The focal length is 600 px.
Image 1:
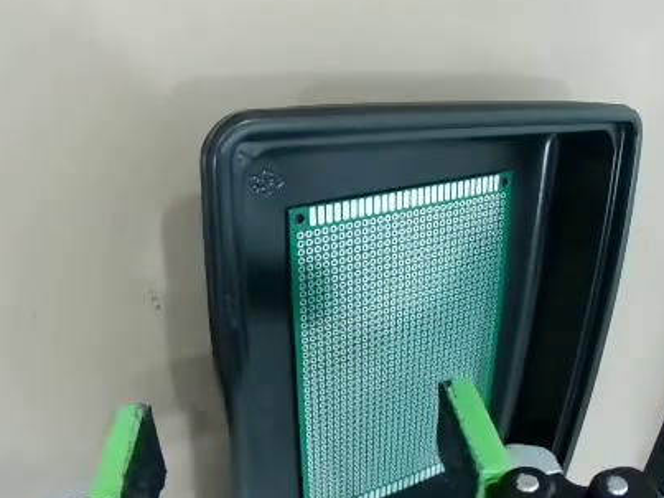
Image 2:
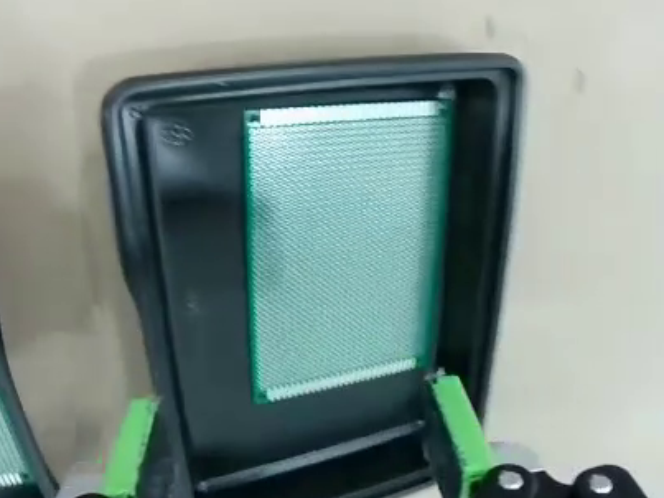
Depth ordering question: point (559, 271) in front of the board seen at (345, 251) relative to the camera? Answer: no
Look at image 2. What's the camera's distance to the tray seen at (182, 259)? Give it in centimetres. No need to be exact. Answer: 20
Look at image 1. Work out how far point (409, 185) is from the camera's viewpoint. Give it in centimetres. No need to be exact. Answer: 17
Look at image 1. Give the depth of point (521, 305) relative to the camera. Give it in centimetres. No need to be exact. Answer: 21
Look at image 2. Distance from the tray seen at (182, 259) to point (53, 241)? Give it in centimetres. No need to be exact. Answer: 4
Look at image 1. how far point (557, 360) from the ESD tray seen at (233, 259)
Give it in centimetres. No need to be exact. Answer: 14
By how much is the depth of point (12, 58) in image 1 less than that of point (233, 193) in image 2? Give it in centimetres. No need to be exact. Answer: 9
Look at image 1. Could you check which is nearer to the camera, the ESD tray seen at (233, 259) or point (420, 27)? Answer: ESD tray seen at (233, 259)
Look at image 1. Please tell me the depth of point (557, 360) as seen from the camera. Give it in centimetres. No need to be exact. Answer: 20
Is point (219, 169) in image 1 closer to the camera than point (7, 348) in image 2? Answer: yes
